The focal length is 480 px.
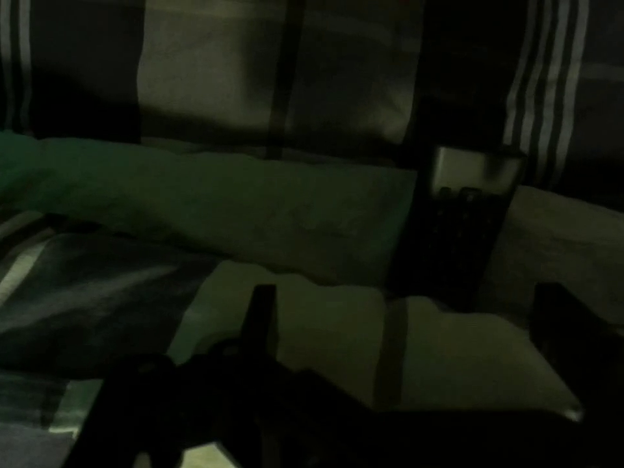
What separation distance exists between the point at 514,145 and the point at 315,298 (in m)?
0.177

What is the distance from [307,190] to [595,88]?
0.187 meters

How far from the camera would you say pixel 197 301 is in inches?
7.06

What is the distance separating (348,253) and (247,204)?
0.207 ft

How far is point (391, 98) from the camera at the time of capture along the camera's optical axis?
0.928ft

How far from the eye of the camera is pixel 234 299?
0.184 meters

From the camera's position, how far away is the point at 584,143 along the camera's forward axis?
291 millimetres

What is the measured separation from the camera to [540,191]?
0.940ft

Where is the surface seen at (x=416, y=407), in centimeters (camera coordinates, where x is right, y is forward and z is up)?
(3.5, 15.8, -5.8)

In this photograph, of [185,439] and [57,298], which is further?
[57,298]

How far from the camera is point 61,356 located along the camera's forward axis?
157 mm

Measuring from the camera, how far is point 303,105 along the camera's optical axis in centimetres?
27.9

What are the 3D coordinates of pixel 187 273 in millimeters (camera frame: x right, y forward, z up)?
(-49, 190, -16)

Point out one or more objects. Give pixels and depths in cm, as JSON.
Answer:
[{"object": "remote control", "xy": [453, 234], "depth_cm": 26.0}]

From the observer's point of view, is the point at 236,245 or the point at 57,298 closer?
the point at 57,298

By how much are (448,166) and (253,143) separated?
115mm

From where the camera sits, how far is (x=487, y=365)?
173 mm
